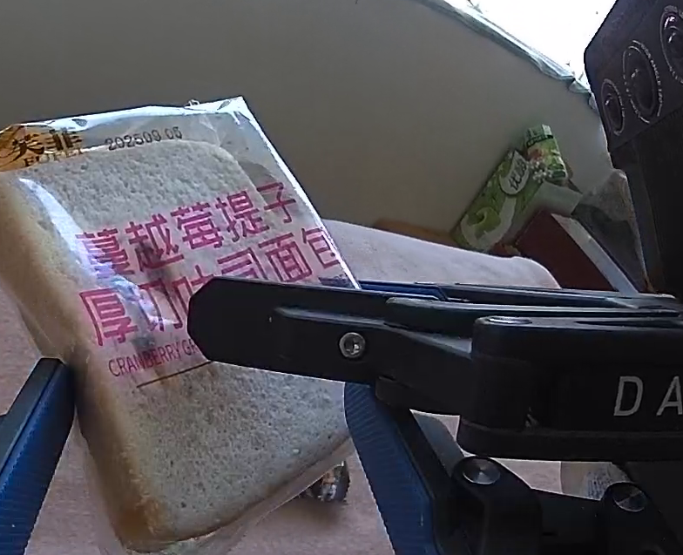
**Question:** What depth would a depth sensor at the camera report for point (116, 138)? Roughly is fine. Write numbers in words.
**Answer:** thirteen centimetres

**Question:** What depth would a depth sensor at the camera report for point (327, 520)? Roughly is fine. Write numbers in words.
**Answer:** twenty-five centimetres

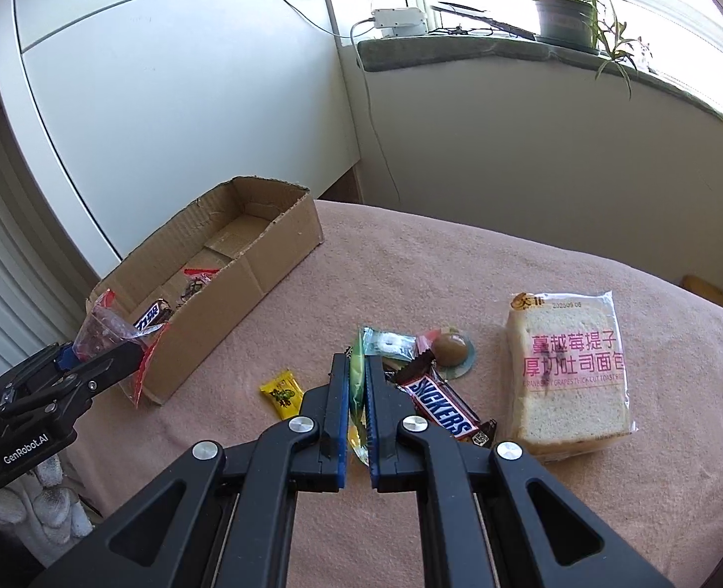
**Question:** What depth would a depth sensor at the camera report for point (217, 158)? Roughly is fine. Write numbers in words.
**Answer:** forty-one centimetres

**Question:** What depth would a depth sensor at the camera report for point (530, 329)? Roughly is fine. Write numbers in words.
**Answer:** eighteen centimetres

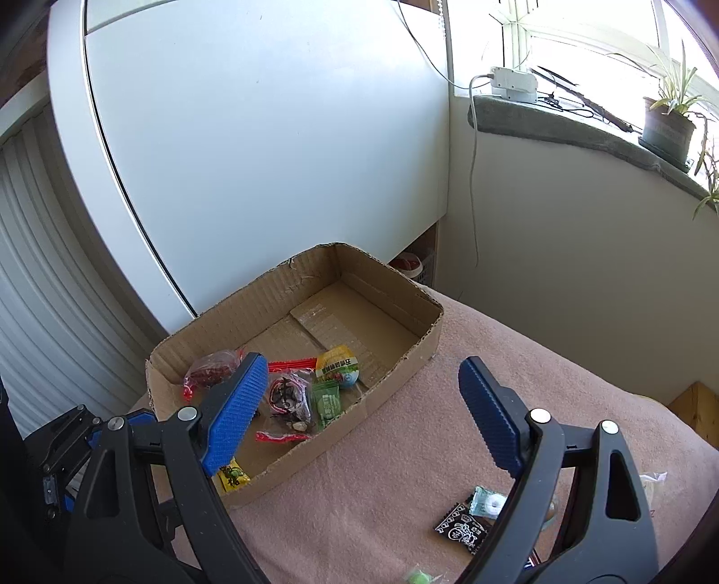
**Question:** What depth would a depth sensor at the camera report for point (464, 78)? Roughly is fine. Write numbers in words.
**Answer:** forty-eight centimetres

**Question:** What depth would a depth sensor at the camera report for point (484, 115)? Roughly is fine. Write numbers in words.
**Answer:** forty-seven centimetres

